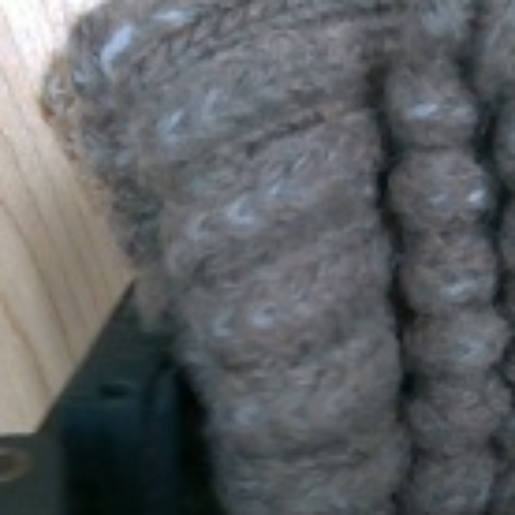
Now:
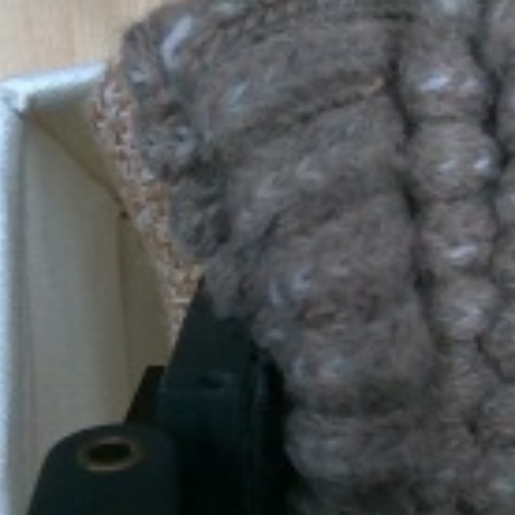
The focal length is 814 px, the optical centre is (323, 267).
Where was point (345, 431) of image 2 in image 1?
moved
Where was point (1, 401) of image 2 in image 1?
out of view
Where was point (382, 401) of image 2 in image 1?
moved
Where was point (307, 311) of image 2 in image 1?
moved
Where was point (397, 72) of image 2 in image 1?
moved
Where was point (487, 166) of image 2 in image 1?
moved
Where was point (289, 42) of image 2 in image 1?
moved
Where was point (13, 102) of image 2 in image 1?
out of view
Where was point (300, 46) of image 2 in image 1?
moved
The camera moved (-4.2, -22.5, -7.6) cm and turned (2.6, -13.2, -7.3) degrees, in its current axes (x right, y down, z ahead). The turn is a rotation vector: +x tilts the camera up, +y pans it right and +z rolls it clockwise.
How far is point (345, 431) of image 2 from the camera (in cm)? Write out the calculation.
In image 1: it moved, so can't triangulate
Depth ~ 7.2 cm
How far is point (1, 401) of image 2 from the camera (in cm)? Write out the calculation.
In image 1: out of view, so can't triangulate
Depth ~ 13.4 cm
